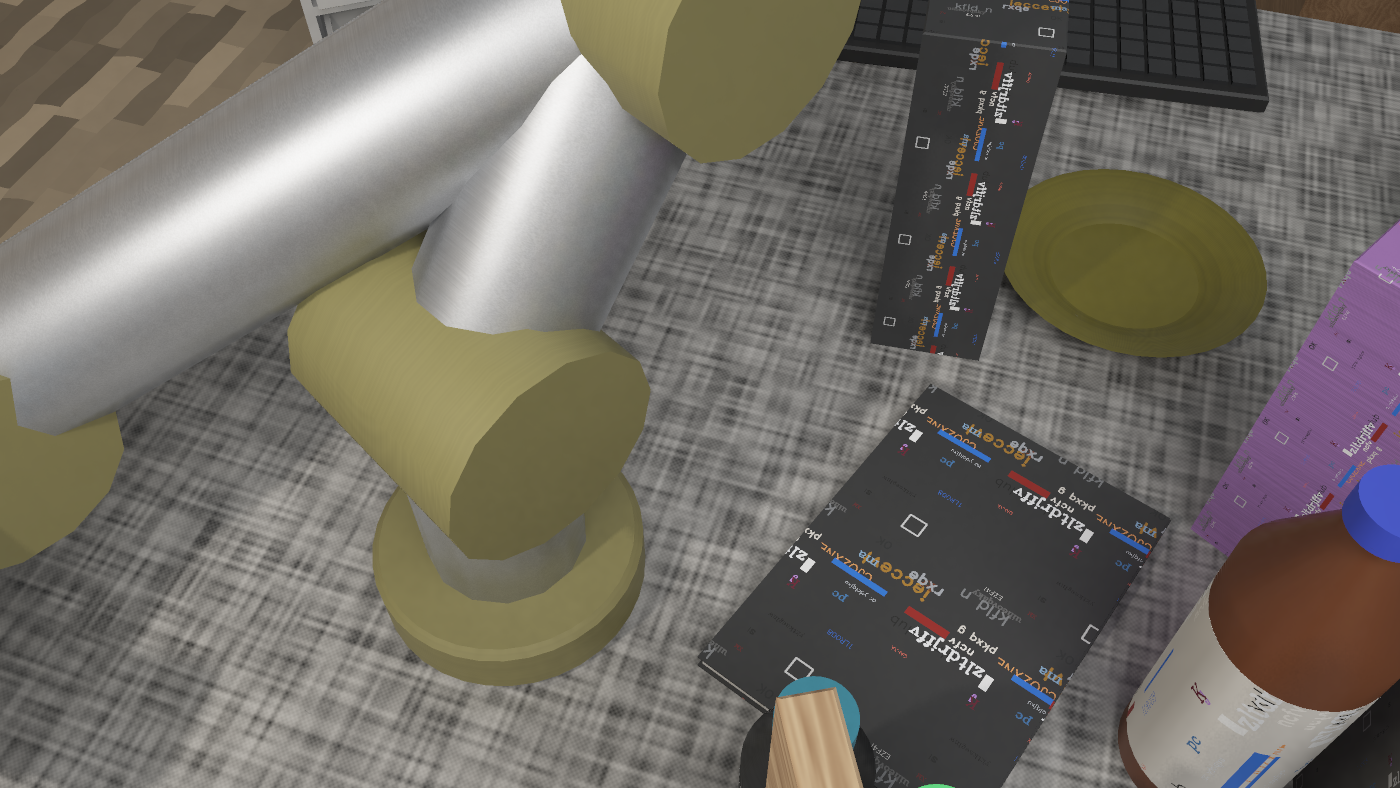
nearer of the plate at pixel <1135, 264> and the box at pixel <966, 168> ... box
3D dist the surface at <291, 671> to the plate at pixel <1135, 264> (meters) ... 0.54
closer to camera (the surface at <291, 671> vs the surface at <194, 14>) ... surface at <291, 671>
